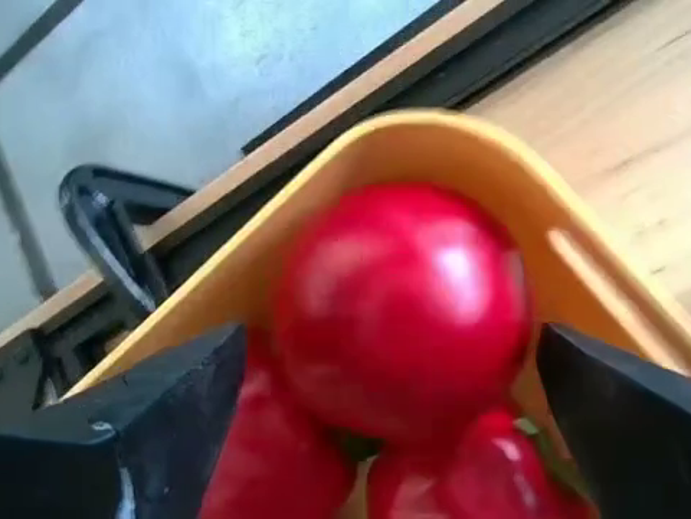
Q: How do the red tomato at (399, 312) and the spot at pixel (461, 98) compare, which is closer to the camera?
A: The red tomato at (399, 312), by the look of it.
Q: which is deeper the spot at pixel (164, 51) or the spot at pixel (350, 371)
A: It's the spot at pixel (164, 51).
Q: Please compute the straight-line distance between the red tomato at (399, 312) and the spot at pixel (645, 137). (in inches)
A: Just about 5 inches.
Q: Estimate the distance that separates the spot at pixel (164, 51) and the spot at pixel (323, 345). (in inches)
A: Roughly 52 inches in a straight line.
